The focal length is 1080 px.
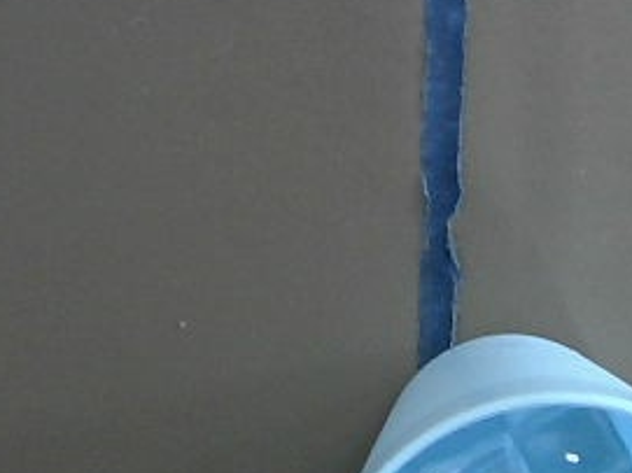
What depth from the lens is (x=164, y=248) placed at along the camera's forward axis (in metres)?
0.25

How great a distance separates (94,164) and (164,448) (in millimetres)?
68

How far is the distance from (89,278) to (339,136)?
0.07 meters

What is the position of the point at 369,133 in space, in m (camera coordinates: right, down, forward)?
(0.012, -0.023, 0.245)

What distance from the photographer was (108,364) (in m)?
0.26

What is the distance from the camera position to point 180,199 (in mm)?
251

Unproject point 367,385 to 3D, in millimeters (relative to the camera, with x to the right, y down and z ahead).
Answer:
(12, 34, 253)

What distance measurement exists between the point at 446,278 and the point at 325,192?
3.4cm

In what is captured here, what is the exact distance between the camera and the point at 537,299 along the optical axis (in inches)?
9.72

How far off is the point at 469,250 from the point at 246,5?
7.6cm

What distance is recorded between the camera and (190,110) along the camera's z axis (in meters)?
0.25

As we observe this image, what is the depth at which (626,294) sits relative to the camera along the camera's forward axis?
0.24 meters

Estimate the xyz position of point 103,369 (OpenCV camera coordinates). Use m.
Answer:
(-0.048, 0.030, 0.258)

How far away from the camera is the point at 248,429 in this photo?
0.26m

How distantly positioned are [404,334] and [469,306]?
0.054 feet

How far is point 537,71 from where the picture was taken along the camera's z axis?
239 millimetres

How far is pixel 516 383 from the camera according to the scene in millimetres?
186
